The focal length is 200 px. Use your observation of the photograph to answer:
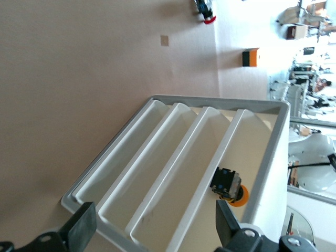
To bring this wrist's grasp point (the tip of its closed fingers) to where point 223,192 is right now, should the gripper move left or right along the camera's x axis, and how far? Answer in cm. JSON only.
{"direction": "right", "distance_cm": 8.5}

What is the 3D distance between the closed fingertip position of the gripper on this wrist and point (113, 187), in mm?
172

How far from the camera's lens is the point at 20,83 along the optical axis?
0.271m

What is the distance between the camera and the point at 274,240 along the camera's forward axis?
36.4 cm

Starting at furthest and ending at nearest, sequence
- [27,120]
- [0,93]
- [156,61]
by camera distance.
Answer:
1. [156,61]
2. [27,120]
3. [0,93]

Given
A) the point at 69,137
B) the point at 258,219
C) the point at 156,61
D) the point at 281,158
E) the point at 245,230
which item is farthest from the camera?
the point at 156,61

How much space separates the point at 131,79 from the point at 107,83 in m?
0.061

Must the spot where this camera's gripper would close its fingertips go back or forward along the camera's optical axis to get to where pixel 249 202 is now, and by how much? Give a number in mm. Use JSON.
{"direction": "forward", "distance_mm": 66}

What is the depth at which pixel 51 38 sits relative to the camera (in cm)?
29.3

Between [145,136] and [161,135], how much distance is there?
0.233 ft

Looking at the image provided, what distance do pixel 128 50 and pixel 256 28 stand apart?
91.4 cm

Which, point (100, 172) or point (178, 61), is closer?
point (100, 172)

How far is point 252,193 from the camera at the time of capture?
235 millimetres

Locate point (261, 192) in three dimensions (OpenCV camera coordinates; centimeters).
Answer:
(10.5, 7.3, 23.3)

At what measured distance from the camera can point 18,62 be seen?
0.266 m

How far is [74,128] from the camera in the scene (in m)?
0.341

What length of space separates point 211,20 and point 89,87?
18.22 inches

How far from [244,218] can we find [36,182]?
11.66 inches

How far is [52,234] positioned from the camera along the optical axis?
0.350 feet

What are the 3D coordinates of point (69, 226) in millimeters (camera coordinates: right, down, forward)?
(-58, 57, 116)

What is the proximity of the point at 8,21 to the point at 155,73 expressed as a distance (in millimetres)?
281

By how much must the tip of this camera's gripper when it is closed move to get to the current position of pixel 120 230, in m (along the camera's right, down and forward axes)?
(-0.055, 0.073, 0.103)

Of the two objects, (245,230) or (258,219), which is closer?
(245,230)

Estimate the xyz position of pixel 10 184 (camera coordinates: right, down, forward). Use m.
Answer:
(-0.220, 0.078, 0.279)

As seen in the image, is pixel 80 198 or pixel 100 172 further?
pixel 100 172

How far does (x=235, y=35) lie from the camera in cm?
83.8

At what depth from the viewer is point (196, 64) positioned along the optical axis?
0.619 m
